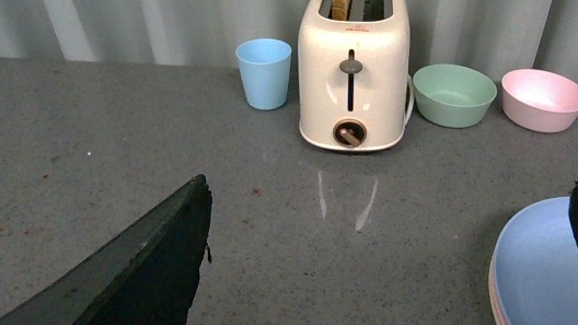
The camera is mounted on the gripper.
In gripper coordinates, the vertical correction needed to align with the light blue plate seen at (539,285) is 0.276 m down.
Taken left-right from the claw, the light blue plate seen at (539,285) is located 0.164 m right.
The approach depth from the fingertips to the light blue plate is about 0.181 m.
